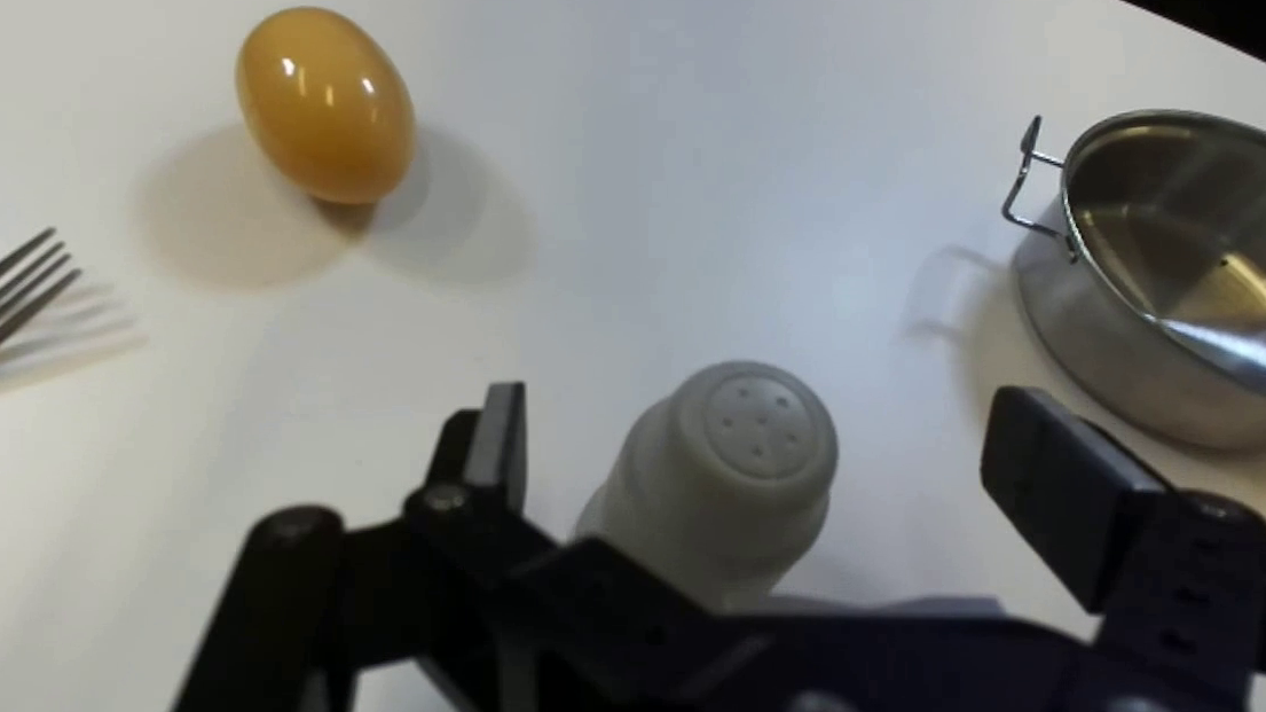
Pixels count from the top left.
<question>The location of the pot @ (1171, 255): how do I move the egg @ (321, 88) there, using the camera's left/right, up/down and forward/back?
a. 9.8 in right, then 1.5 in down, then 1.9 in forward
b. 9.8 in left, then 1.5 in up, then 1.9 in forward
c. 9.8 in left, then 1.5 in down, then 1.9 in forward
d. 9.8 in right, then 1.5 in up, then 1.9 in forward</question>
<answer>a</answer>
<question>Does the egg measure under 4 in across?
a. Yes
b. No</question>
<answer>a</answer>
